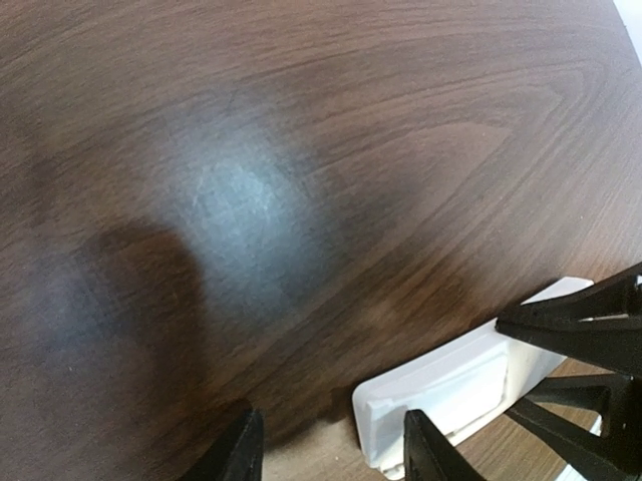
**Camera-to-surface at column 367, row 287 range?**
Approximately 115mm.

**which one closer to camera, the surface at column 612, row 193 or the surface at column 86, row 261?**
The surface at column 86, row 261.

**How far does the surface at column 236, row 110 lie from the point of view of this shot?**
Approximately 97mm.

**The surface at column 224, row 330 or the surface at column 562, row 164, farther from camera?**
The surface at column 562, row 164.

**Give the depth of the surface at column 239, row 333 relative to the camera.**
Approximately 98mm.

